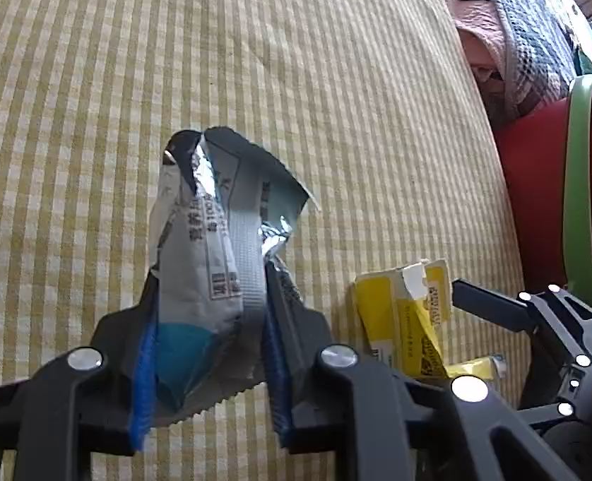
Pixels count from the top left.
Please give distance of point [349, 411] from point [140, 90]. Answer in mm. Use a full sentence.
A string stretched from point [349, 411] to point [140, 90] would measure 179 millimetres.
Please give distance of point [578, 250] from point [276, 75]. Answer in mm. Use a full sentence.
A string stretched from point [578, 250] to point [276, 75] would measure 291 millimetres.
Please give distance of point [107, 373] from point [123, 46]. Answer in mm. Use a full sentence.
A string stretched from point [107, 373] to point [123, 46] would measure 176 millimetres.
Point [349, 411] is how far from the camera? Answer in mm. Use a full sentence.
The range from the camera to point [349, 411] is 73 millimetres.
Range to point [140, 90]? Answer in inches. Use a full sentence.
From where the picture was taken, point [140, 90] is about 7.6 inches away.
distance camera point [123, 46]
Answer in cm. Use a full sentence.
Relative to the camera, point [123, 46] sits at a depth of 19.0 centimetres.
